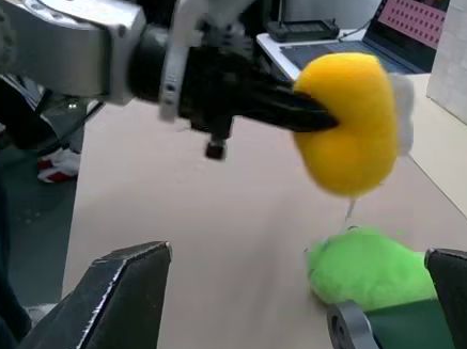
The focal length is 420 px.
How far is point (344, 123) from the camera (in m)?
0.263
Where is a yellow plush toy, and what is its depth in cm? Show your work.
Position in the image: (348, 157)
Edge pixels: (346, 53), (346, 196)
Apparent span = 196 - 53 = 143 px
True span ≈ 9.2 cm
Depth = focal length * true span / apparent span = 420 * 9.2 / 143 = 27.0 cm
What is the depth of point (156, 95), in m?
0.283
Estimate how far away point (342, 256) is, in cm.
31.3
